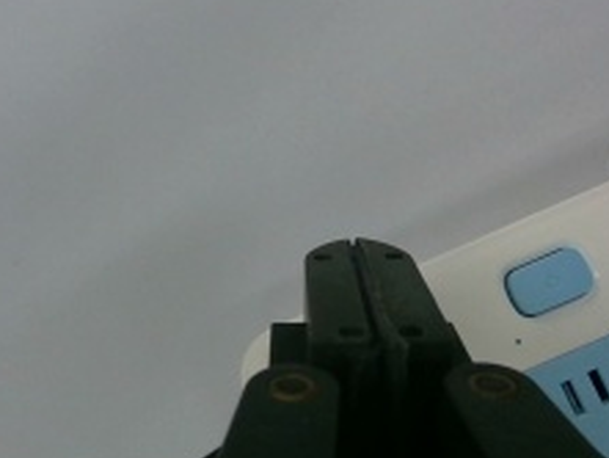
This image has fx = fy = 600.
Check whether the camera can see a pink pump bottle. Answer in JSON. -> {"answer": false}
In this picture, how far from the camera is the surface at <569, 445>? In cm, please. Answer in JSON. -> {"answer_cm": 6.0}
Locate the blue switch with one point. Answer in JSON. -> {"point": [549, 282]}
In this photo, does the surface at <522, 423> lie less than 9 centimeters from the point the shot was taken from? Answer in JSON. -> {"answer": true}
